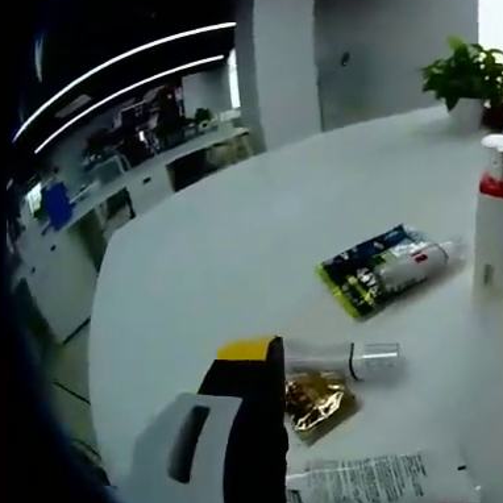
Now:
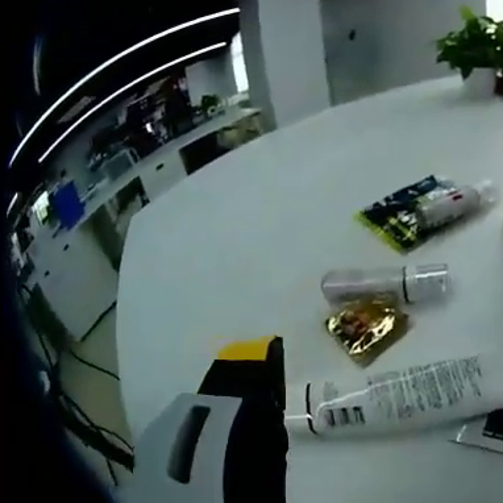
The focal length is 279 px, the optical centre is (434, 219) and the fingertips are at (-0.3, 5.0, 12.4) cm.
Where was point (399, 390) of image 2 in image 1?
[337, 481]
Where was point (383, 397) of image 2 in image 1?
[320, 485]
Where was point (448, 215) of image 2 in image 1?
[410, 278]
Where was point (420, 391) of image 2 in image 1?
[358, 485]
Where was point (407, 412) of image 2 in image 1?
[344, 502]
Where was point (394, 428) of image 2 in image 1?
out of view
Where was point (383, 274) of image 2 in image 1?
[330, 352]
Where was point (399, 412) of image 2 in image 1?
[336, 502]
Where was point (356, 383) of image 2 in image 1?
[297, 464]
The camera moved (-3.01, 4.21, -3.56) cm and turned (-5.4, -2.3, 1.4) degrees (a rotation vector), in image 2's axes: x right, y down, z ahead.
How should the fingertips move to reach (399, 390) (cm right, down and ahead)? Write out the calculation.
Same point in image 1: (337, 481)
Lens distortion: too large to triangulate
Depth by eye ≈ 16.4 cm
Right of the camera ≈ -2.4 cm
Down from the camera ≈ 11.6 cm
From the fingertips = (right, down, depth) − fingertips = (-2.4, 11.6, 16.4) − (-0.3, 5.0, 12.4) = (-2.1, 6.6, 4.0) cm
Between the fingers? no
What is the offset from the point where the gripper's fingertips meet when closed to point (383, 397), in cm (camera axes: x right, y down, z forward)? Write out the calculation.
Same point in image 1: (320, 485)
Lens distortion: too large to triangulate
Depth by eye ≈ 15.8 cm
Right of the camera ≈ -3.4 cm
Down from the camera ≈ 11.9 cm
From the fingertips = (right, down, depth) − fingertips = (-3.4, 11.9, 15.8) − (-0.3, 5.0, 12.4) = (-3.1, 6.9, 3.4) cm
Between the fingers? no
